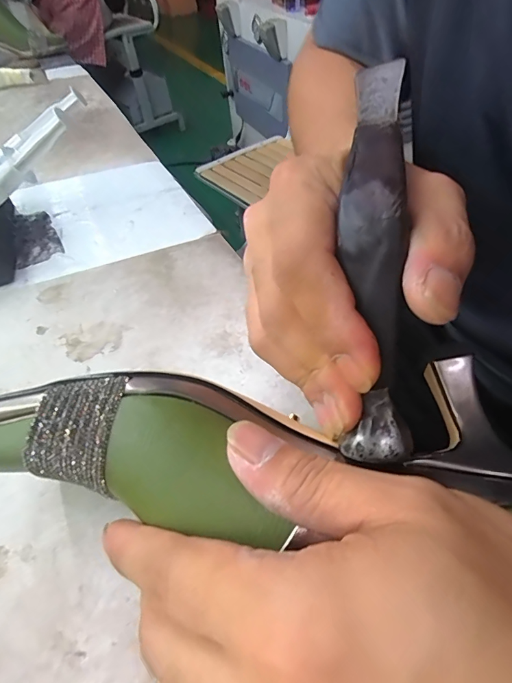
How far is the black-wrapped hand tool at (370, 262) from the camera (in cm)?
15.7
